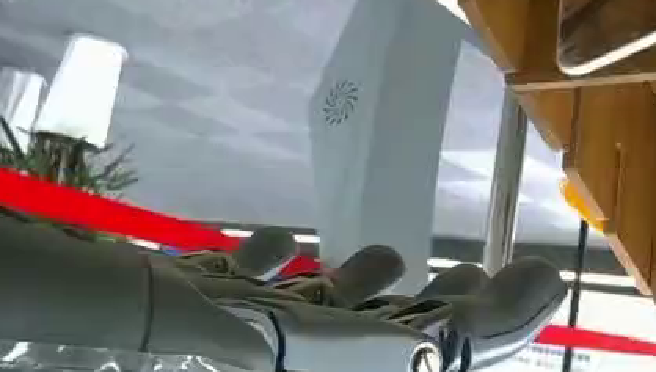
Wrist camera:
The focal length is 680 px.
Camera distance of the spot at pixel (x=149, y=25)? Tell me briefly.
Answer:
That's 2.45 m.
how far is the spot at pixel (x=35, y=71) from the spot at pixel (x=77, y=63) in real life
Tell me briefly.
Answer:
The distance is about 0.54 m.
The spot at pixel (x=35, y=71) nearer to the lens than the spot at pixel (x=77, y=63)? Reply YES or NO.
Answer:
NO.
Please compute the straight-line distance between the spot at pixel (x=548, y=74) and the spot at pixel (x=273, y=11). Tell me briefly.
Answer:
Somewhere around 2.09 m.
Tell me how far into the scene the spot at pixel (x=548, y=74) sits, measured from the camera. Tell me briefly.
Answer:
The spot at pixel (x=548, y=74) sits about 0.13 m away.
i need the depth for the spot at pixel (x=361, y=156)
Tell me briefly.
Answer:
I'd estimate 1.25 m.
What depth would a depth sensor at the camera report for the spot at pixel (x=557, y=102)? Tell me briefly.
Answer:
0.15 m or so.
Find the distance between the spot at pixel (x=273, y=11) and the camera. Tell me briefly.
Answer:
I'd say 2.14 m.
